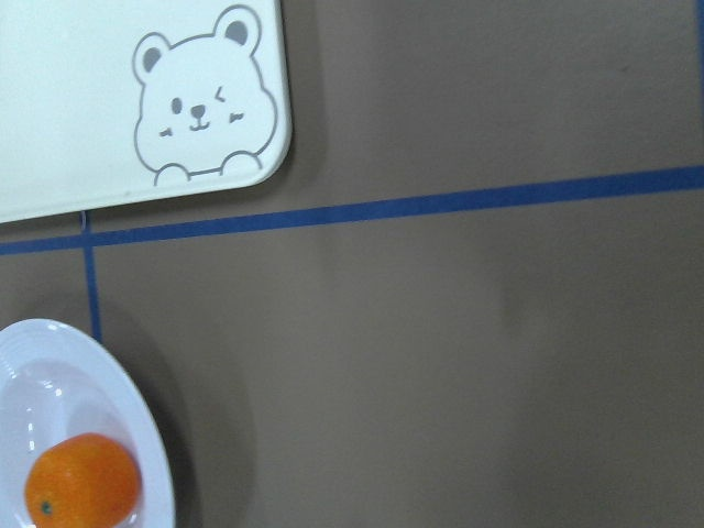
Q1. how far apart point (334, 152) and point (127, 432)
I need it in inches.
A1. around 9.7 inches

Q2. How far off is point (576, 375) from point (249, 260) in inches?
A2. around 7.8 inches

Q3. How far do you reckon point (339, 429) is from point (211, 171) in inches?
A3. around 7.0 inches

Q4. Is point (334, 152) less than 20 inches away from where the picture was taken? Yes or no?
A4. yes

